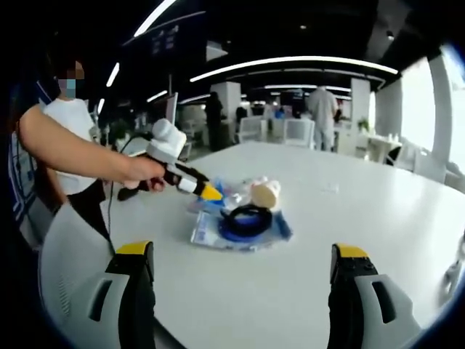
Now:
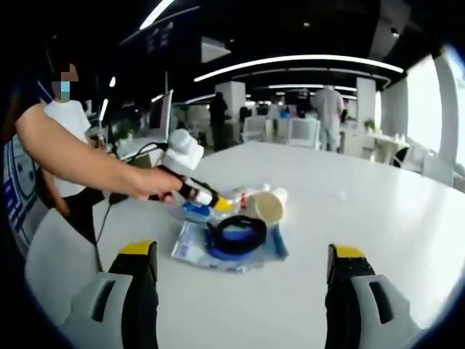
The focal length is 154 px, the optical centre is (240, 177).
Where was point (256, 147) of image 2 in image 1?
[252, 146]
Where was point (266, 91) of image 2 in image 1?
[261, 92]
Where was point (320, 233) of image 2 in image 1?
[316, 219]
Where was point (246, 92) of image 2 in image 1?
[242, 92]
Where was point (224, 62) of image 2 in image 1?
[221, 62]
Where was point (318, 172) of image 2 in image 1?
[313, 169]
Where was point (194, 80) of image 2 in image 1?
[190, 80]
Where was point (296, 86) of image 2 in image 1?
[291, 86]
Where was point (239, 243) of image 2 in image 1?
[249, 227]
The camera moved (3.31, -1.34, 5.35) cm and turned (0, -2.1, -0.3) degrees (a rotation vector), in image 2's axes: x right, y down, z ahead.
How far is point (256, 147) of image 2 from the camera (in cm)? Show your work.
Same point in image 1: (252, 146)
Lens distortion: small
With the camera's turn undone = (252, 146) rotated by (0, 2.1, 0.3) degrees = (258, 146)
Parallax in x = 258 − 256 = 2 px, too small to triangulate
Depth ≈ 103.2 cm
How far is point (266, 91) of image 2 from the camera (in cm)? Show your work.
Same point in image 1: (261, 92)
Lens distortion: too large to triangulate
Depth ≈ 351.4 cm
